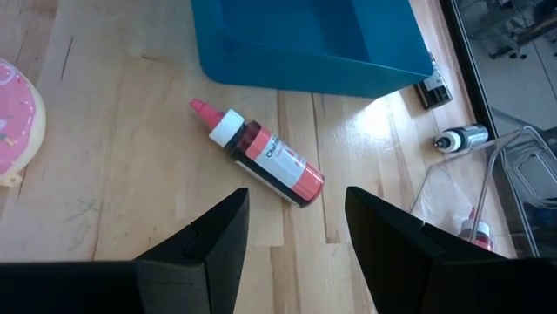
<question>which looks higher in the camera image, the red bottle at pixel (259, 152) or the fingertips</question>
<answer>The red bottle at pixel (259, 152) is higher in the camera image.</answer>
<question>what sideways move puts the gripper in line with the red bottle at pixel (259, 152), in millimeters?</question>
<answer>24 mm to the left or so.</answer>
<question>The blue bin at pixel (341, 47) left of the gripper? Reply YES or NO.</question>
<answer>NO</answer>
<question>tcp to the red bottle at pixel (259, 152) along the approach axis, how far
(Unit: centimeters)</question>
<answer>Around 9.9 cm forward.</answer>
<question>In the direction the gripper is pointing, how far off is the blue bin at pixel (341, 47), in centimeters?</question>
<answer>28.1 cm more.</answer>
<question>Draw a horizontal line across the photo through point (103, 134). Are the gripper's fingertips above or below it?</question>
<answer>The gripper's fingertips appear below point (103, 134) in the photo.</answer>
